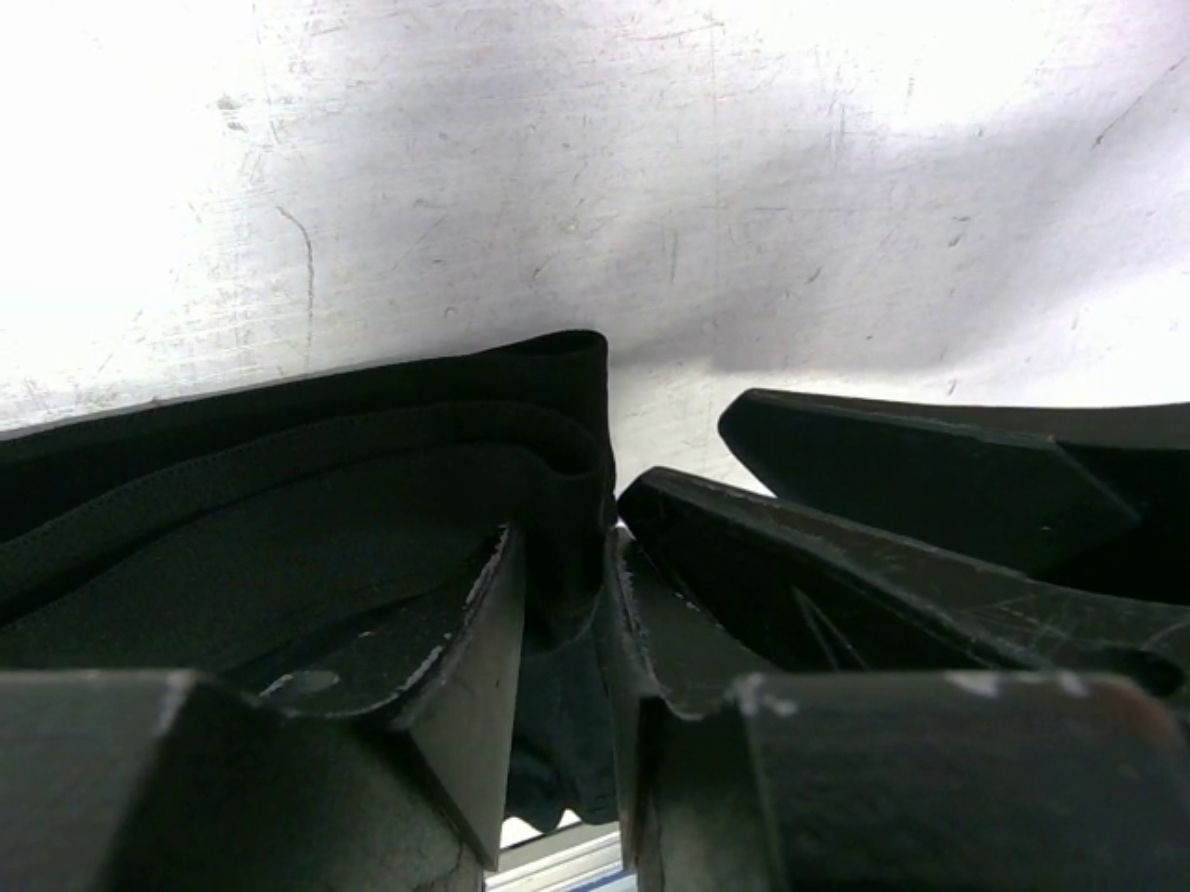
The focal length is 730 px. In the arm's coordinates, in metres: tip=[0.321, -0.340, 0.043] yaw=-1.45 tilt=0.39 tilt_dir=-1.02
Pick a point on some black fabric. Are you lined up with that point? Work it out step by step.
Black fabric: pixel (205, 534)
Where the gripper would land: (559, 522)
Gap right in the image ≈ -0.066 m
Gap up in the image ≈ 0.011 m
Image right, in the arm's axes = (cos(yaw), sin(yaw)) = (cos(-1.45), sin(-1.45)) = (0.121, -0.993)
Image up, in the arm's axes = (-sin(yaw), cos(yaw)) = (0.993, 0.121)
Move = gap right × image right + gap up × image up = -0.066 × (0.121, -0.993) + 0.011 × (0.993, 0.121) = (0.003, 0.067) m
Goal = tip + move = (0.321, -0.340) + (0.003, 0.067) = (0.324, -0.273) m
Distance to move = √(0.003² + 0.067²) = 0.067 m
Lined up (within 0.02 m)? 0.067 ≥ 0.02, so no
